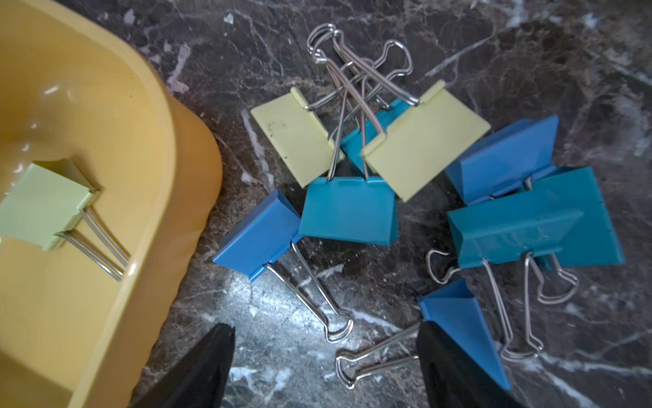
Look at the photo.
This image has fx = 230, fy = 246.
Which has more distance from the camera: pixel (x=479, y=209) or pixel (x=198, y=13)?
pixel (x=198, y=13)
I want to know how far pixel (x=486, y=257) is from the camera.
about 0.132 meters
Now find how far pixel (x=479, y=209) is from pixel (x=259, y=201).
about 0.132 meters
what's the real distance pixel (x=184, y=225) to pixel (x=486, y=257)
about 0.164 meters
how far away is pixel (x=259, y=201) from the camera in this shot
about 0.155 meters
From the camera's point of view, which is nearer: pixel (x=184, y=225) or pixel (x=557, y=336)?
pixel (x=184, y=225)
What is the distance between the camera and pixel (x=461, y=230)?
about 0.123 meters
